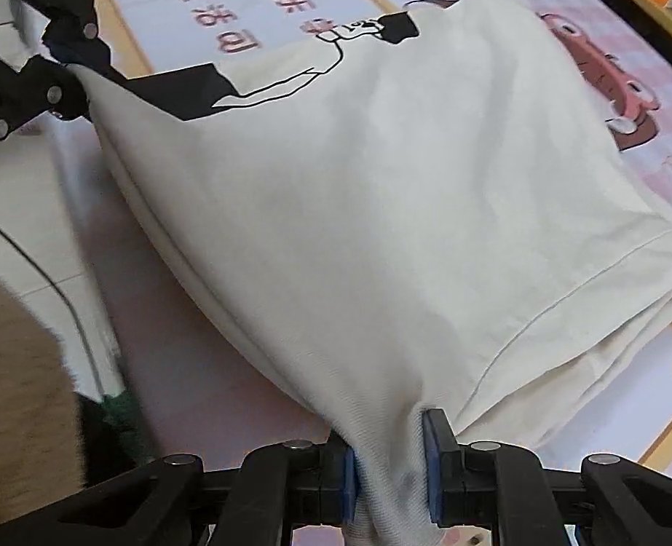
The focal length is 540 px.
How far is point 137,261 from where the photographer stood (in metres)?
0.212

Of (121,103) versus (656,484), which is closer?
(656,484)

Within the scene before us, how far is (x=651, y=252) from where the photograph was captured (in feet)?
0.780

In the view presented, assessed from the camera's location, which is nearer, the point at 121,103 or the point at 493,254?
the point at 121,103

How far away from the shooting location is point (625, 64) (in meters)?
0.440

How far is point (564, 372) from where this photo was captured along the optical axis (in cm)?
20.1

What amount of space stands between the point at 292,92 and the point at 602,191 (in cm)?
16.4

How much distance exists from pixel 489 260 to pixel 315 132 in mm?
92

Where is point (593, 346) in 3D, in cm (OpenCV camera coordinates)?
(10.7, 3.0, 20.7)

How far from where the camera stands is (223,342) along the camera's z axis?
202mm

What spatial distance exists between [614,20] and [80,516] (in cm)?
64.0

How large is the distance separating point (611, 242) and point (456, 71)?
0.410ft

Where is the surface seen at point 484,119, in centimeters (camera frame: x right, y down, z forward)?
(7.6, -8.0, 26.5)

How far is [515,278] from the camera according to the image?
217 millimetres

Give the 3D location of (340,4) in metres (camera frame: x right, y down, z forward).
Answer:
(0.000, -0.194, 0.358)

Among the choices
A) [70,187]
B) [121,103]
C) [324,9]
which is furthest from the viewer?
[324,9]

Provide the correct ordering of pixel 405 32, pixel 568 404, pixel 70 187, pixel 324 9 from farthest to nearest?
1. pixel 324 9
2. pixel 405 32
3. pixel 70 187
4. pixel 568 404

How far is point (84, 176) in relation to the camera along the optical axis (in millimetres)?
230

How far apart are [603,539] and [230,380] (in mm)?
151

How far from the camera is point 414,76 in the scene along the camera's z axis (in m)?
0.273

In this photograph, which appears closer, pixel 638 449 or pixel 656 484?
pixel 656 484

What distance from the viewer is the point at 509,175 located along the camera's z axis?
9.81 inches

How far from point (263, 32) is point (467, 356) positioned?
0.787 ft
